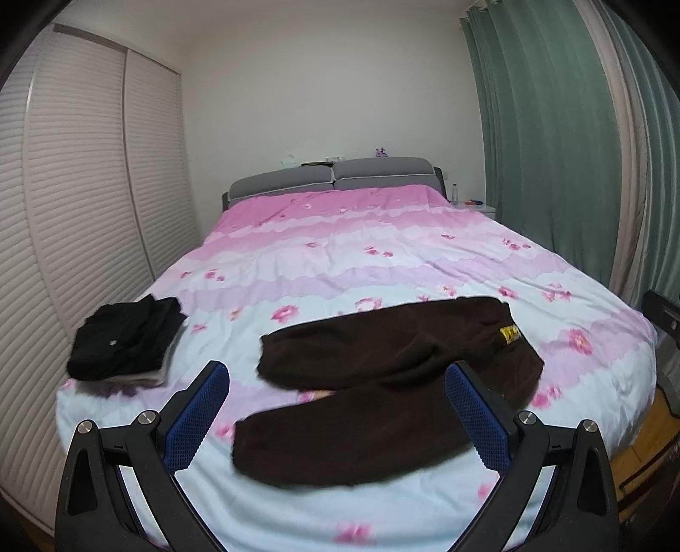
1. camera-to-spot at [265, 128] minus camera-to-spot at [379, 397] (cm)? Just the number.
162.8
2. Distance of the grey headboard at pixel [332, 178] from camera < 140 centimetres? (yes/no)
No.
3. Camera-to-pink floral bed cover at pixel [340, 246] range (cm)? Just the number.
96.5
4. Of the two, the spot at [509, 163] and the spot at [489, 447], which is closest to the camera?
spot at [489, 447]
